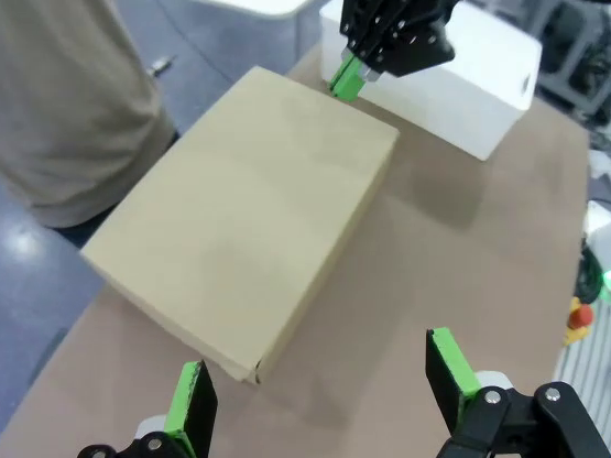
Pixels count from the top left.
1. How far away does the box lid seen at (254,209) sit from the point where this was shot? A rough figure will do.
42 centimeters
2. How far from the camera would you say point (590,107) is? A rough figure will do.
223 centimeters
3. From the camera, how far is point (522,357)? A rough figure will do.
48 centimeters
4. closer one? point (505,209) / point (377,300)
Point (377,300)
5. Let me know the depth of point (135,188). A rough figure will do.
41 centimeters
